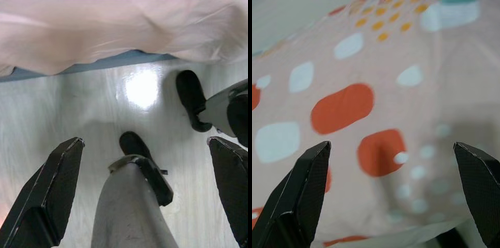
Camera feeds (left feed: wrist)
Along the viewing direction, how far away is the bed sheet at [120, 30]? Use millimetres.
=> 232 mm
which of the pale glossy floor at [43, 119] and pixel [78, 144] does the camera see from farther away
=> the pale glossy floor at [43, 119]
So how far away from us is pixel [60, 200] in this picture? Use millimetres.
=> 79 mm
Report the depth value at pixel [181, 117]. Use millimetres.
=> 635 mm
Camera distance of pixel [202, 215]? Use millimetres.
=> 688 mm
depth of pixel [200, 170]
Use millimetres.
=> 656 mm
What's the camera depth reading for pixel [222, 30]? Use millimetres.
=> 244 mm
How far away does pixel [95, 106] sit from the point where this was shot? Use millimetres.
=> 624 mm
